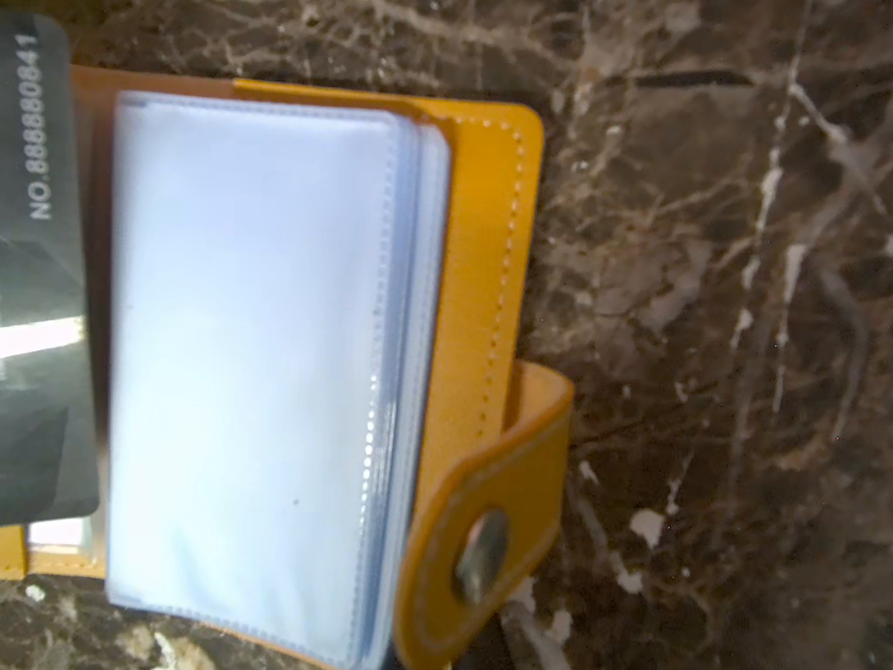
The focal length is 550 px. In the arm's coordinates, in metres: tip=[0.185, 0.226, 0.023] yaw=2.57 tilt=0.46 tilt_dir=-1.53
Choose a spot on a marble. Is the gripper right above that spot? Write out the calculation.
Marble: pixel (854, 17)
Going straight down, the gripper lands at: (455, 560)
Error right in the picture: about 0.060 m
Error up in the picture: about 0.088 m
Picture right, in the arm's axes = (cos(yaw), sin(yaw)) = (cos(2.57), sin(2.57)) = (-0.841, 0.541)
Picture up, in the arm's axes = (-sin(yaw), cos(yaw)) = (-0.541, -0.841)
Move = error right * picture right + error up * picture up = 0.060 * (-0.841, 0.541) + 0.088 * (-0.541, -0.841) = (-0.098, -0.042) m
Target = tip + move = (0.185, 0.226) + (-0.098, -0.042) = (0.087, 0.184) m
Distance to move = sqrt((-0.098)^2 + (-0.042)^2) = 0.107 m
Lined up (within 0.02 m)? 0.107 >= 0.02, so no
